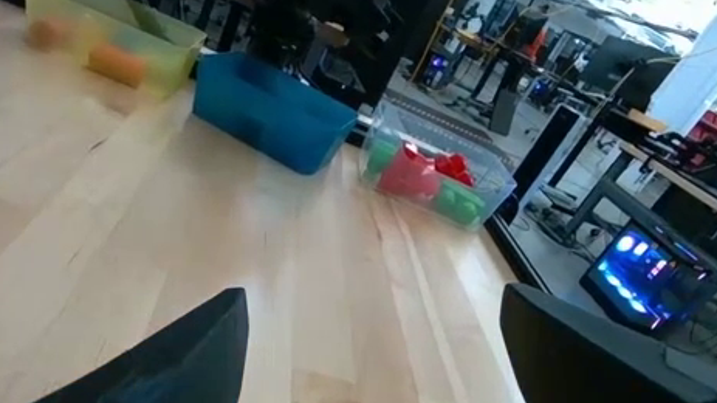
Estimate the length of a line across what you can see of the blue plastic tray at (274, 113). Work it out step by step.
True size ≈ 18.2 cm
Edges: (197, 72), (338, 148)
Size in pixels = √((338 - 197)² + (148 - 72)²) = 160 px
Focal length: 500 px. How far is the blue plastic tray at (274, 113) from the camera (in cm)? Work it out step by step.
Depth = focal length · true size / size in pixels = 500 · 18.2 / 160 = 56.9 cm
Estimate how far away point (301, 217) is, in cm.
50.1
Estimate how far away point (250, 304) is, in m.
0.36
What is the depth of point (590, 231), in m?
3.91
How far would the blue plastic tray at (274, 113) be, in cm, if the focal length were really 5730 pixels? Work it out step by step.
Depth = focal length · true size / size in pixels = 5730 · 18.2 / 160 = 651.8 cm
